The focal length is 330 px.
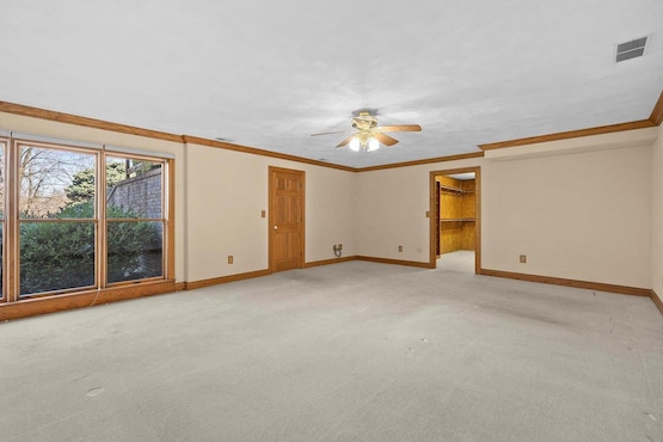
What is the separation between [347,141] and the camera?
410 cm

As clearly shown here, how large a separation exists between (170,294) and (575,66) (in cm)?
504

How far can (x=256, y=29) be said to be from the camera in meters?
2.01

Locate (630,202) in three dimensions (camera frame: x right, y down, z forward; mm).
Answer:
(4072, -260, 4750)

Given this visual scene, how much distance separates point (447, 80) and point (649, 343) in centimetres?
280

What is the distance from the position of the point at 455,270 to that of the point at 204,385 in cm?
555

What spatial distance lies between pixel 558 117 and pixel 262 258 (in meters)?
4.79

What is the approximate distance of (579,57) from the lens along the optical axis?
99.9 inches

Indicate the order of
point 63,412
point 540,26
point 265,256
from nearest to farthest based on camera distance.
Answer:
point 63,412 → point 540,26 → point 265,256

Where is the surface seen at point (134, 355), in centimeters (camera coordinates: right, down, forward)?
(-155, 105, 248)

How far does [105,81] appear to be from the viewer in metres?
2.73

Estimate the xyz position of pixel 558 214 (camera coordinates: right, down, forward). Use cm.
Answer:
(349, -11, 529)

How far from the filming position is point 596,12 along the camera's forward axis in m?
1.96

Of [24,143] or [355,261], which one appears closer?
[24,143]

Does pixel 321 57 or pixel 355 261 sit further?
pixel 355 261

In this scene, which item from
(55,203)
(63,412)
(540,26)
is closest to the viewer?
(63,412)

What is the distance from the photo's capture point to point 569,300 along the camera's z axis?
4.36 m

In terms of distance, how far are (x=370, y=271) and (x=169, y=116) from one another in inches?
172

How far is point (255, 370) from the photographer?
2.29m

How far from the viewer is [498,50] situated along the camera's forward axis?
2.39 metres

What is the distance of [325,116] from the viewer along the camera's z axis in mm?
3789

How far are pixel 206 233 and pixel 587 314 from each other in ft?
16.2

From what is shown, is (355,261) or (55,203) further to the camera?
(355,261)
